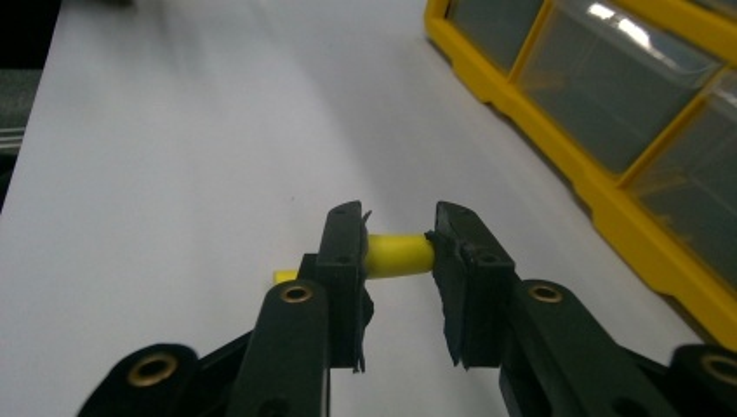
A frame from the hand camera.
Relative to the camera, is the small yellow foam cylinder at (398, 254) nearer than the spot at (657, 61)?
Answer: yes
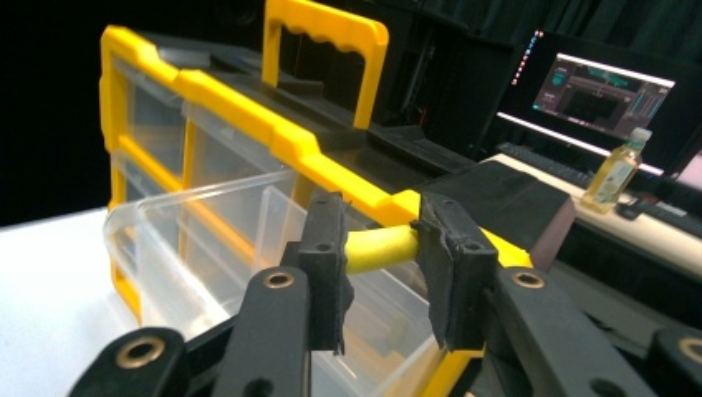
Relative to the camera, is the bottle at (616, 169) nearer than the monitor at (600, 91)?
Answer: yes
